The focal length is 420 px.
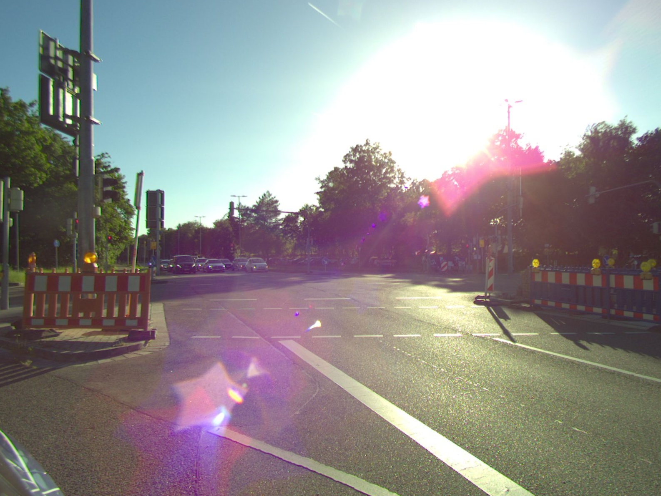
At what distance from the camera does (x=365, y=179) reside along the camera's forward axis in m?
60.3

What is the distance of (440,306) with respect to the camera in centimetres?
1151

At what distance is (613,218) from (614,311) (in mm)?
43849

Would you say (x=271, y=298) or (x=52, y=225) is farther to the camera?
(x=52, y=225)

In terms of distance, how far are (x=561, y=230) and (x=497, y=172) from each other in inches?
392

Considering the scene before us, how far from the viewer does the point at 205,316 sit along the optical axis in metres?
10.1

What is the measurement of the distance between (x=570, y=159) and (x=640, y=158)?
8.61 metres

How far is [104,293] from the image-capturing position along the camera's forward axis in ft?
23.5

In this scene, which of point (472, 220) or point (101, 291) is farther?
point (472, 220)

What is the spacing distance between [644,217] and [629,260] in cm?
503

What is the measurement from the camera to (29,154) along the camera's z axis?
4019 centimetres

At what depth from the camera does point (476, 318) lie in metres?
9.43

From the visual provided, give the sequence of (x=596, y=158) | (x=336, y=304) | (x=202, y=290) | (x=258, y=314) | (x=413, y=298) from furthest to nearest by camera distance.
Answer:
1. (x=596, y=158)
2. (x=202, y=290)
3. (x=413, y=298)
4. (x=336, y=304)
5. (x=258, y=314)

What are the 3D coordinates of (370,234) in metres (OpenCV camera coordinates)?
(5.61, -1.82, 57.62)

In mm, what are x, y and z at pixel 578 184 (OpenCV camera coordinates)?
(27604, -6899, 45236)

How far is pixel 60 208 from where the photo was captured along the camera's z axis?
4536 cm

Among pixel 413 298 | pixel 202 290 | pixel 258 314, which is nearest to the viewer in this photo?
pixel 258 314

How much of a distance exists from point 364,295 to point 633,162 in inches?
1956

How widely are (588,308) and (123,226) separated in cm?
5630

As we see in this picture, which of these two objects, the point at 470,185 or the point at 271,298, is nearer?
the point at 271,298

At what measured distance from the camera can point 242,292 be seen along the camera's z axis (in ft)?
56.6

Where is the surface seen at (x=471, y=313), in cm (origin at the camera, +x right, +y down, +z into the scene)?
(350, 157, 1013)

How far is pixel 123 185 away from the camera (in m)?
57.7
